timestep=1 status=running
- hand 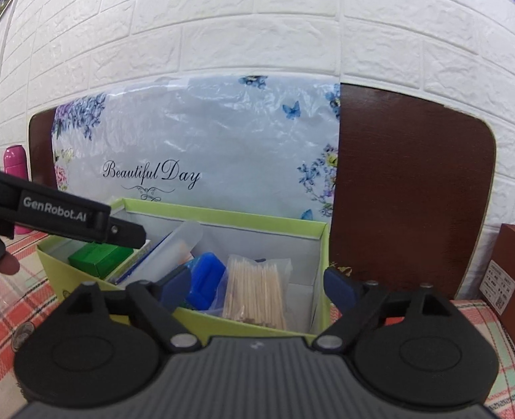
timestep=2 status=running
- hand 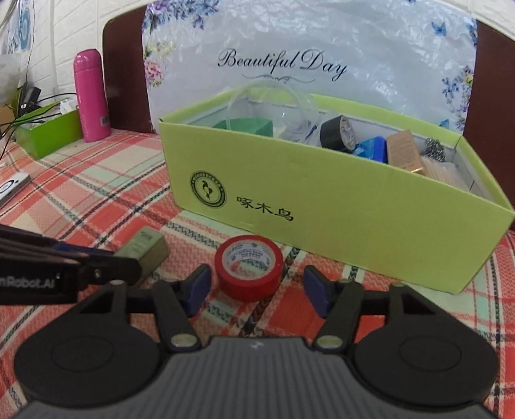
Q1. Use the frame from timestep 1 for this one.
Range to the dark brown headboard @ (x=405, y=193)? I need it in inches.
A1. around 9 in

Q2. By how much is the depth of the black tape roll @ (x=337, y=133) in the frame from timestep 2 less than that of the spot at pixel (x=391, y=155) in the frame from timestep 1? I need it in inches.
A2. 2 in

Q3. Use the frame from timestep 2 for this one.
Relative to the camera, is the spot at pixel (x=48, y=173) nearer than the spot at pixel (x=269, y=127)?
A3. no

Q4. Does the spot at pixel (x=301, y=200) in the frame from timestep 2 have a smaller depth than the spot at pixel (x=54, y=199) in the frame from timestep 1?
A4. no

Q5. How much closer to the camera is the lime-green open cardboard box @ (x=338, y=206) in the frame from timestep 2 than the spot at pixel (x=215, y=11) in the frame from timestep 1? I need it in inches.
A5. 3 in

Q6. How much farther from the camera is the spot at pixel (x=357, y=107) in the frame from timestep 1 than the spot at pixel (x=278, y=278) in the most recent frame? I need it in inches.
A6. 3 in

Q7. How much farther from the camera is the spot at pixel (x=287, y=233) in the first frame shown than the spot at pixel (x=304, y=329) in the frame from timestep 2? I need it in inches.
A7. 5 in

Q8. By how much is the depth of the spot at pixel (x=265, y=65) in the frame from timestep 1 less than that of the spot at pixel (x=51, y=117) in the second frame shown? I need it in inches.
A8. 6 in

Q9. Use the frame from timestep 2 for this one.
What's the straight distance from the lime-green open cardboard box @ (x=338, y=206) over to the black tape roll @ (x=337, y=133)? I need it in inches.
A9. around 3 in

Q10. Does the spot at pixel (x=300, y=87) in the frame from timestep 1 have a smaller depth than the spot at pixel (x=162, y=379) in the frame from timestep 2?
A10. no

